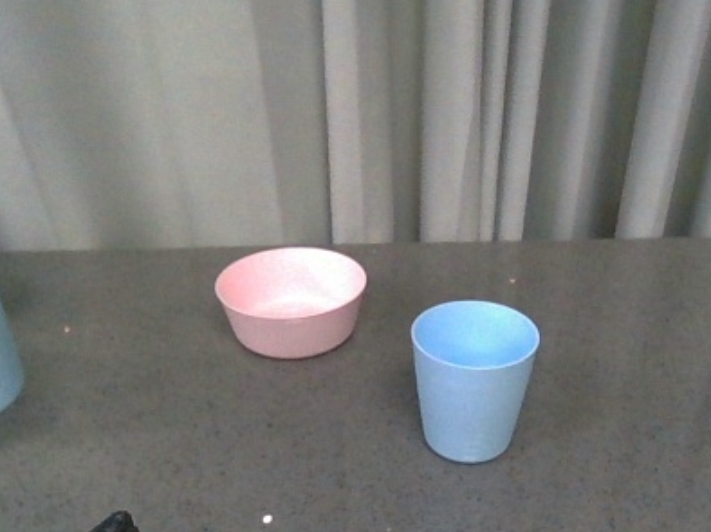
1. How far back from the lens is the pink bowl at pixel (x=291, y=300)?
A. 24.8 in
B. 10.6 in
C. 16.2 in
A. 24.8 in
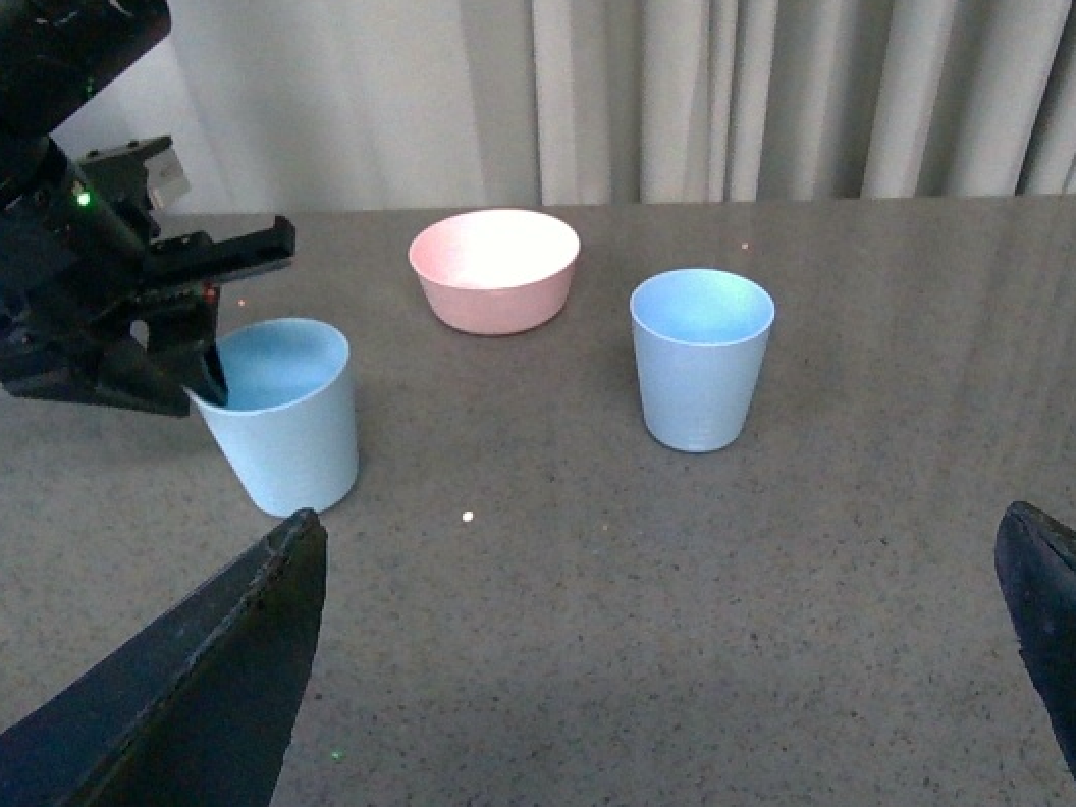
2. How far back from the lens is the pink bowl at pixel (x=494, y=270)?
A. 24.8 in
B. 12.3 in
A. 24.8 in
